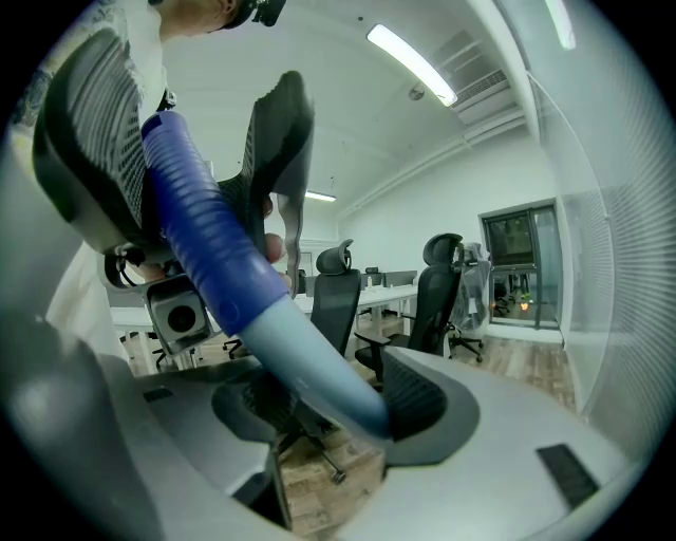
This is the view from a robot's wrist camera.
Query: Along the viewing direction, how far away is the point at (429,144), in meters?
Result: 2.62
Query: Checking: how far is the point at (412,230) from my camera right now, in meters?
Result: 3.24
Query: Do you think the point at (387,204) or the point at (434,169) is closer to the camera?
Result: point at (434,169)
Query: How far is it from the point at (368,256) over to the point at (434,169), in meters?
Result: 2.71
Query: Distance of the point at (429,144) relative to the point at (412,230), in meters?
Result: 1.99
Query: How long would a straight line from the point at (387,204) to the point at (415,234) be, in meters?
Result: 1.16
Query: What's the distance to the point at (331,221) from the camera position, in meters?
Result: 5.49
